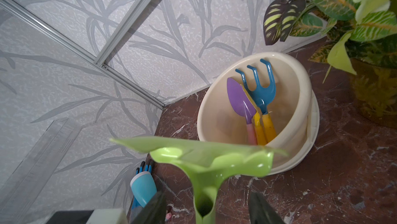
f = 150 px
Approach-axis distance from fingertips to the yellow shovel located at (258,127), please. Answer in centimeters.

About 23.6 cm.

Should the end effector go left or right so it's aligned with the yellow shovel located at (258,127)?

My answer: right.

